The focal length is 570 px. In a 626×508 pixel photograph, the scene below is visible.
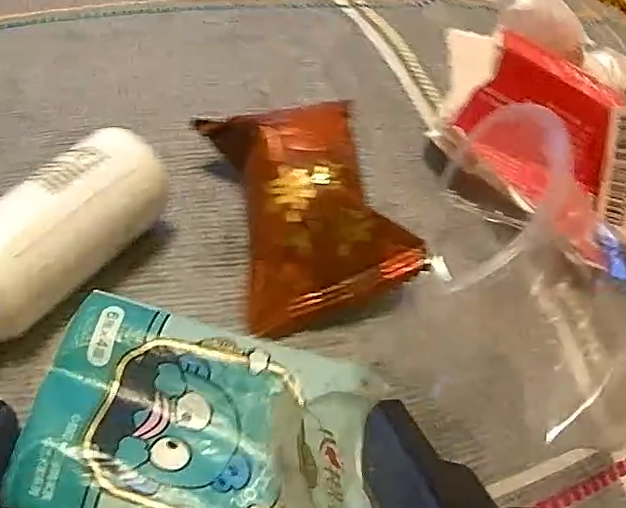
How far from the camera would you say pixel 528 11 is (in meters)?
0.200

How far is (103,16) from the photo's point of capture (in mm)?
231

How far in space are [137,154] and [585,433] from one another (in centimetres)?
14.6

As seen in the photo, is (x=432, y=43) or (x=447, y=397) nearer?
(x=447, y=397)

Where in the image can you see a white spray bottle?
[20, 253]

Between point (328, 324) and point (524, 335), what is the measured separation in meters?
0.061

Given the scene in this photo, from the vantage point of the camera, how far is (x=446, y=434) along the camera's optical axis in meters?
0.138

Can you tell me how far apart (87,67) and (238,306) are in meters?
0.124

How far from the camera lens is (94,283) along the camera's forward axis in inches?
5.63

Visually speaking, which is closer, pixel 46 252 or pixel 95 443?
pixel 95 443

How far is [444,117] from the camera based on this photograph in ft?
0.705

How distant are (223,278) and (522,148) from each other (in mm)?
117

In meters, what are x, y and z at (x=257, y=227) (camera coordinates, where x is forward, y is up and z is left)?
(0.146, 0.007, 0.014)

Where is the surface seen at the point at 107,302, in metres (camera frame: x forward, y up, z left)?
(0.119, -0.011, 0.045)

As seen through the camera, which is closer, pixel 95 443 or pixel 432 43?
pixel 95 443

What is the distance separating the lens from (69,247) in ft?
0.410

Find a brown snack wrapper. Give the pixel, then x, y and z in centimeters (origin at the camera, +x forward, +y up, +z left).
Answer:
(318, 215), at (14.0, 0.9, -0.1)

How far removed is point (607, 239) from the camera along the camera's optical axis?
0.584 feet

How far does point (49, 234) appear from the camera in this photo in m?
0.121

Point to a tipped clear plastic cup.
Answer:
(559,290)

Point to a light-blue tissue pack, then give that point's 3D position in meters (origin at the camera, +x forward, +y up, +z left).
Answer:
(197, 457), at (0.103, -0.039, 0.021)

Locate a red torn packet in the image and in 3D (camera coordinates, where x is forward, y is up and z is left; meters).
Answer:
(531, 113), at (0.193, 0.050, -0.081)
